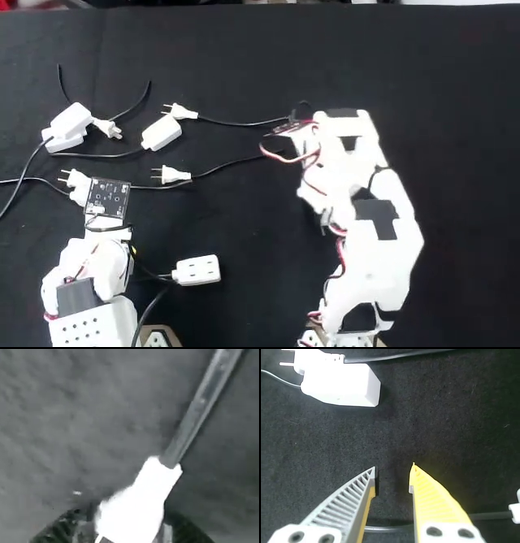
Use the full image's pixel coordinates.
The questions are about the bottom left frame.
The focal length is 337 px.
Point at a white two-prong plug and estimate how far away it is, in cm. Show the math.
Location: (136, 507)
Edge pixels: (110, 497), (163, 517)
Size in the image = √((163 − 110)² + (517 − 497)²) = 57 px
True size ≈ 1.9 cm
Distance = focal length × true size / size in the image = 337 × 1.9 / 57 = 11.2 cm
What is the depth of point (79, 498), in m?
0.123
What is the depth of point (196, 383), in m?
0.078
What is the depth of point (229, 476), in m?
0.095
